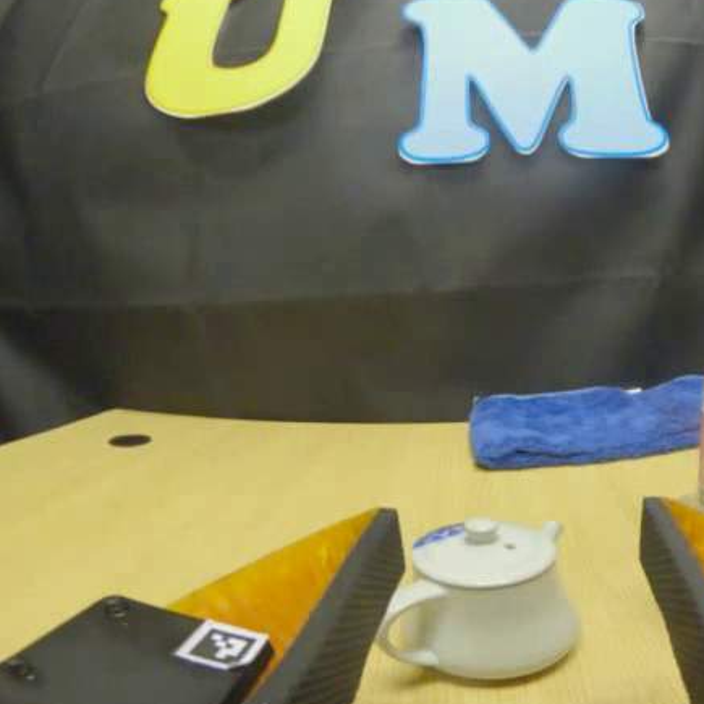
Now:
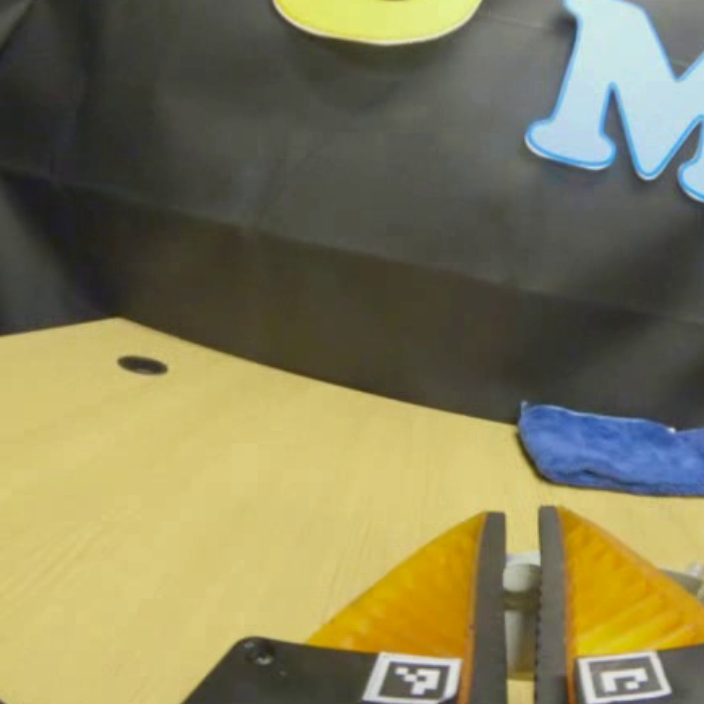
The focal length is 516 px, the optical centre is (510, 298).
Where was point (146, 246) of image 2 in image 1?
[115, 340]
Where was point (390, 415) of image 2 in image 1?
[351, 437]
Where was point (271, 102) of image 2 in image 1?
[173, 187]
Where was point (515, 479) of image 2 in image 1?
[451, 472]
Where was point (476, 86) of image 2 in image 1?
[345, 118]
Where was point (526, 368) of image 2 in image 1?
[467, 364]
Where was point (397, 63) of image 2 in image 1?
[269, 120]
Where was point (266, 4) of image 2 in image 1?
[143, 102]
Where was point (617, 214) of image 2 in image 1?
[510, 195]
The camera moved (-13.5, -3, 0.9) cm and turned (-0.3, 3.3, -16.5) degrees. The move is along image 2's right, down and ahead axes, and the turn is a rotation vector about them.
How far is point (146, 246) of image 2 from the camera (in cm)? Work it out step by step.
Match in image 1: (115, 340)
Lens distortion: too large to triangulate
Estimated depth ≈ 56.8 cm
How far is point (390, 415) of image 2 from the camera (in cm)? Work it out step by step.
Match in image 1: (351, 437)
Lens distortion: too large to triangulate
Estimated depth ≈ 56.4 cm
